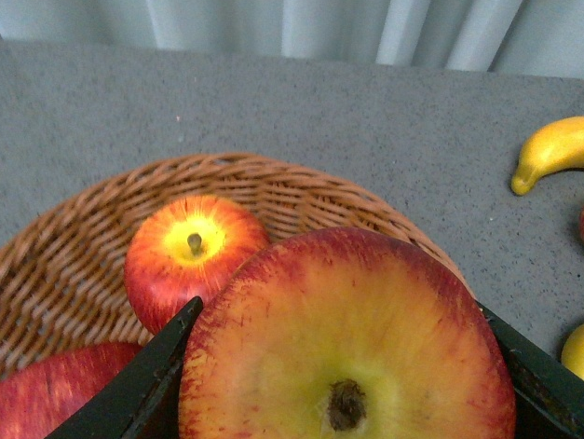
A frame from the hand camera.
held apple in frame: Yes.
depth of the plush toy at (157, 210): Plush toy not found.
